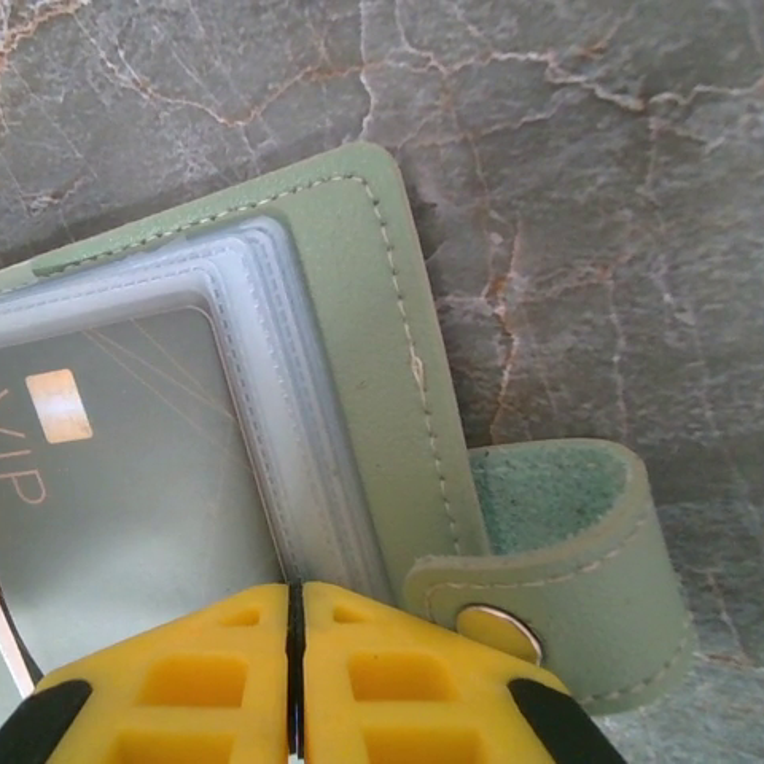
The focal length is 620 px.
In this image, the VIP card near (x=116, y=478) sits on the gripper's left.
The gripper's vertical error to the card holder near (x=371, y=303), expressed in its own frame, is 5 centimeters up.
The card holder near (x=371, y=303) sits 5 centimeters from the gripper's fingertips.
